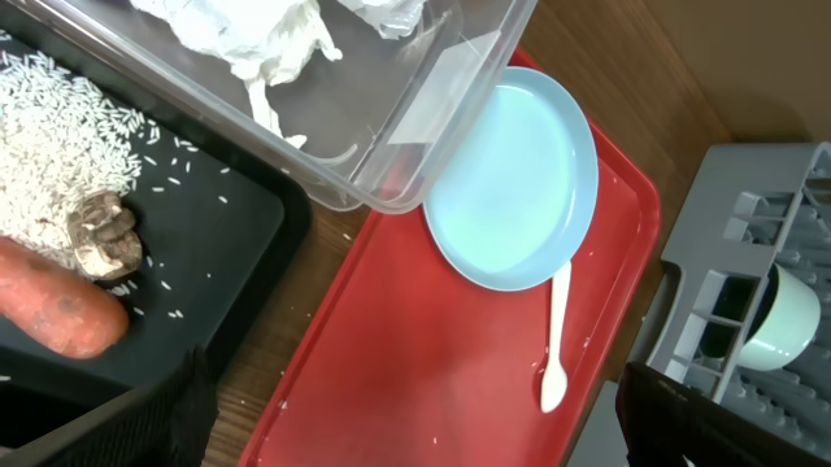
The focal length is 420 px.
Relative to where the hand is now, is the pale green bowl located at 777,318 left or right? right
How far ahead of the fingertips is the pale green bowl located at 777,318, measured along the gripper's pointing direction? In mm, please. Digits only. 237
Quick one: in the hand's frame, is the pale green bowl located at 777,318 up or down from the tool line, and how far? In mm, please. down: 163
